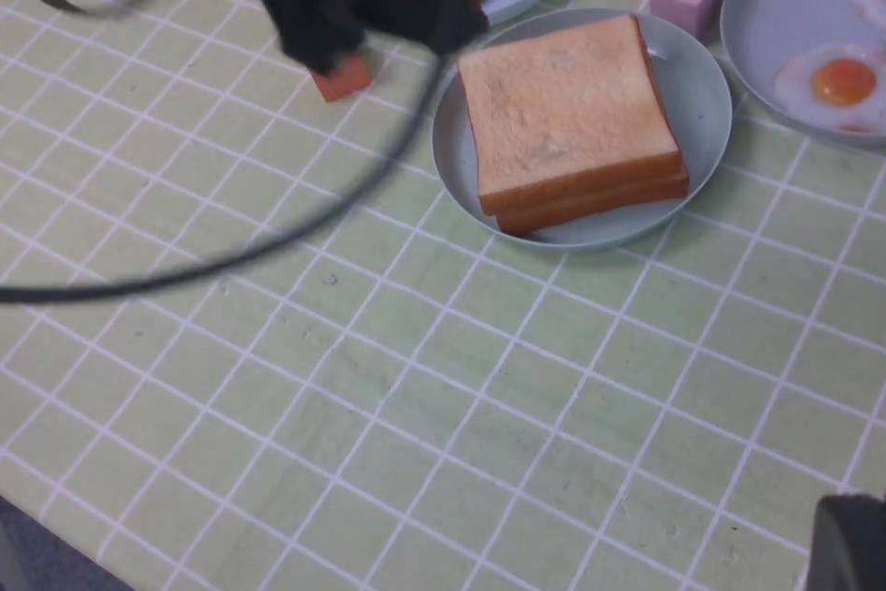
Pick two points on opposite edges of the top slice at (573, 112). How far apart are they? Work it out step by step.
True size ≈ 11.0 cm
Opposite edges: (474, 136), (657, 93)
Size in the image = sqrt((657 - 474)^2 + (136 - 93)^2) = 188 px
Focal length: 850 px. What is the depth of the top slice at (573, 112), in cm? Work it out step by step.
Depth = focal length * true size / size in the image = 850 * 11.0 / 188 = 49.7 cm
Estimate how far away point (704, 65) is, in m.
0.538
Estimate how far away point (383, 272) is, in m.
0.526
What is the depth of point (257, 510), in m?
0.471
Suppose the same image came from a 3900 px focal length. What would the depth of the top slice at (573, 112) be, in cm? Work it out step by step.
Depth = focal length * true size / size in the image = 3900 * 11.0 / 188 = 228.2 cm
